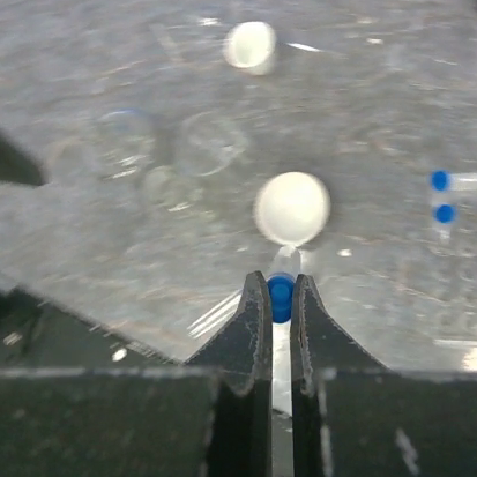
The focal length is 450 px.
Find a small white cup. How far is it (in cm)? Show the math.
Location: (251, 41)
Endpoints: (250, 22), (250, 73)
Apparent span = 73 - 22 = 51 px
Real span ≈ 4.9 cm
Distance from the camera = focal length × real span / apparent span = 450 × 4.9 / 51 = 43.2 cm
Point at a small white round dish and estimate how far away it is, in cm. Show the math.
Location: (291, 203)
Endpoints: (254, 209), (329, 209)
Apparent span = 329 - 254 = 75 px
Real span ≈ 6.9 cm
Distance from the camera = focal length × real span / apparent span = 450 × 6.9 / 75 = 41.4 cm
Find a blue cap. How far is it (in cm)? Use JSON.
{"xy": [282, 284], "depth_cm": 13.1}
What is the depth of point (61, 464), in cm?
3.1
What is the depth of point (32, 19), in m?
0.572
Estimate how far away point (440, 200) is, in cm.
38.5
